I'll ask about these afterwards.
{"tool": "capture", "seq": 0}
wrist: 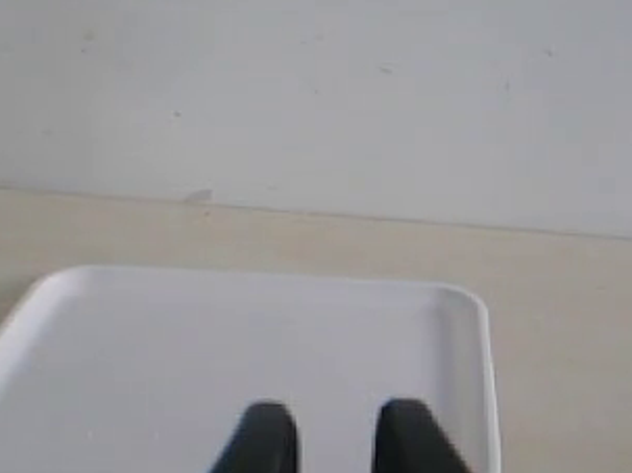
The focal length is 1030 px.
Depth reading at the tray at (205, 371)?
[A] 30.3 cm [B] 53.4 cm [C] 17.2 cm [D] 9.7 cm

[B] 53.4 cm

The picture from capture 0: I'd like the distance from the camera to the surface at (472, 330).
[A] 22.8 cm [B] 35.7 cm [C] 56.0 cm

[C] 56.0 cm

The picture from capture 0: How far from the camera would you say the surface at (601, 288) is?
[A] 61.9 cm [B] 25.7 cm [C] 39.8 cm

[A] 61.9 cm

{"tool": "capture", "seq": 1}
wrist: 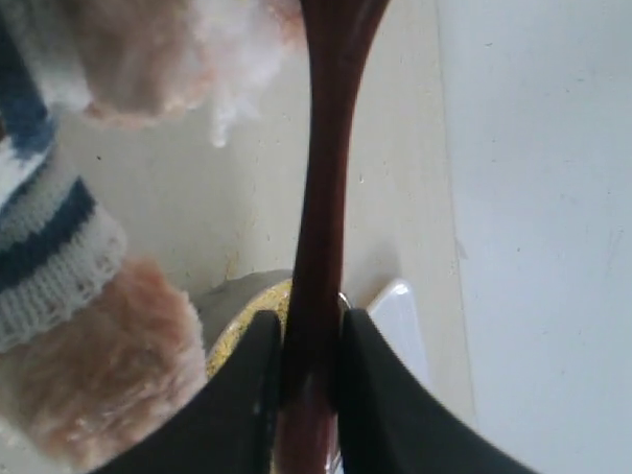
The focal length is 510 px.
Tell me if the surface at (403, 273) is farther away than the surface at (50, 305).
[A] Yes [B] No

[A] Yes

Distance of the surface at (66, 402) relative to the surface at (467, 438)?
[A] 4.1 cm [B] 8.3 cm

[B] 8.3 cm

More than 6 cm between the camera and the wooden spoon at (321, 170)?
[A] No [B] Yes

[B] Yes

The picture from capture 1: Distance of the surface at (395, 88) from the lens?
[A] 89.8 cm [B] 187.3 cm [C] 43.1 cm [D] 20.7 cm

[C] 43.1 cm

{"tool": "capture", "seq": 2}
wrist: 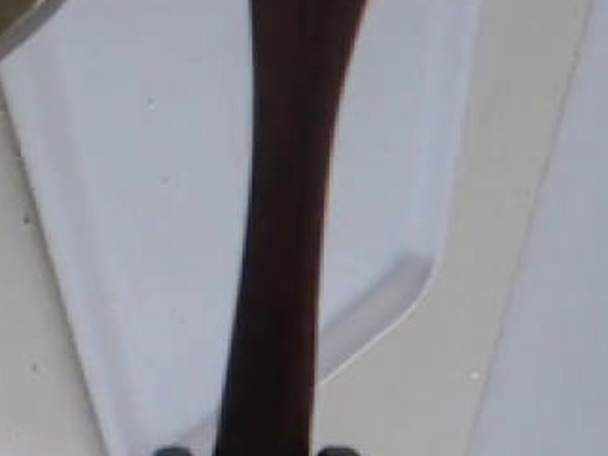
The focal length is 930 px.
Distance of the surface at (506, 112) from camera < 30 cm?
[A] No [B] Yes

[A] No

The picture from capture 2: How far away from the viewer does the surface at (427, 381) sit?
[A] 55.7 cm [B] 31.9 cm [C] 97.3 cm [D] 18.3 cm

[A] 55.7 cm

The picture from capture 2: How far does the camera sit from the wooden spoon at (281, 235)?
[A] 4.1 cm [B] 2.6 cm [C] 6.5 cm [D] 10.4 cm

[D] 10.4 cm

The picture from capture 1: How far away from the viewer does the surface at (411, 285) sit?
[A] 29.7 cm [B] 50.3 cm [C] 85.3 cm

[B] 50.3 cm

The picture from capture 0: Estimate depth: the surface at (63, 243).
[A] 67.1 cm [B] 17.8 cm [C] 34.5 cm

[A] 67.1 cm

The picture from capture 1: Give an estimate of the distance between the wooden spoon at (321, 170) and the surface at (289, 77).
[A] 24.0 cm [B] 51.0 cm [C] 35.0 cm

[A] 24.0 cm

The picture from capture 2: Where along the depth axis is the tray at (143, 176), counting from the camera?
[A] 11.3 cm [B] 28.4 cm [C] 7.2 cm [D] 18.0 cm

[B] 28.4 cm

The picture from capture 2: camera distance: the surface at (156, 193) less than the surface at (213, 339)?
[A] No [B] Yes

[B] Yes

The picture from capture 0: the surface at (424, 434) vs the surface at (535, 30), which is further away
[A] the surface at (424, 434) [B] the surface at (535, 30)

[B] the surface at (535, 30)

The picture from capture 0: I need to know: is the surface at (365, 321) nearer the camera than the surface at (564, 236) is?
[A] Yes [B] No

[A] Yes

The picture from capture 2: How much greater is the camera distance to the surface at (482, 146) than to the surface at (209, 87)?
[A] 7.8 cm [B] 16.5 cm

[B] 16.5 cm

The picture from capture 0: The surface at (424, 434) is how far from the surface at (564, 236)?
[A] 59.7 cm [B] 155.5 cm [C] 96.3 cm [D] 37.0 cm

[A] 59.7 cm

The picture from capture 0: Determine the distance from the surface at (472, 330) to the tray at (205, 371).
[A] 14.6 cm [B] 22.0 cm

[A] 14.6 cm

